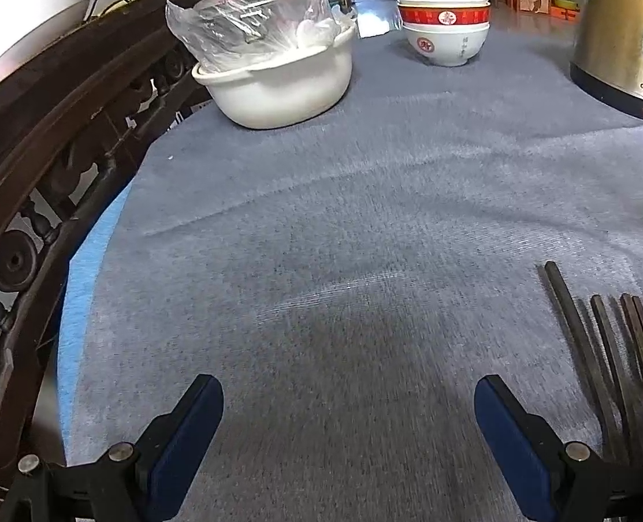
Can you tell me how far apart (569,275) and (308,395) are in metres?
0.168

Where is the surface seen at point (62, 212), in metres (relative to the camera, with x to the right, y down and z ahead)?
(-0.285, -0.057, 0.313)

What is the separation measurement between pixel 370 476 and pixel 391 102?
13.33 inches

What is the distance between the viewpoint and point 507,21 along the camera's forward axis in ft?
7.786

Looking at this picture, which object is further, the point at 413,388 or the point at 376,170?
the point at 376,170

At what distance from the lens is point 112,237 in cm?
30.3

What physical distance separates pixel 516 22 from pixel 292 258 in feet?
11.518

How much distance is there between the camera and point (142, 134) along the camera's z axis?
0.436 metres

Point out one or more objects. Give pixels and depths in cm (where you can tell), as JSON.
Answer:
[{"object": "carved dark wooden rail", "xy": [0, 187]}, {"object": "cloth", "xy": [347, 211], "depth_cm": 25.0}, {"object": "chopsticks", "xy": [613, 349], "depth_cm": 13.7}, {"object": "brass kettle", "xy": [636, 32]}, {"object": "plastic bag", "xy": [255, 26], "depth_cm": 26.5}]

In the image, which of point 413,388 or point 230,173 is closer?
point 413,388

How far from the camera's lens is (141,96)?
0.427m

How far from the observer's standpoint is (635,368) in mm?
129

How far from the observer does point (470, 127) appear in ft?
0.945

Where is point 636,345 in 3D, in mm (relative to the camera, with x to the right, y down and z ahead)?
(173, 44, 133)

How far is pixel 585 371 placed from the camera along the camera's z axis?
0.140 m

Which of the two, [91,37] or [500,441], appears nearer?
[500,441]

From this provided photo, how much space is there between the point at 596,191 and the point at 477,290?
14.6cm

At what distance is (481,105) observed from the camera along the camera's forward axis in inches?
12.28
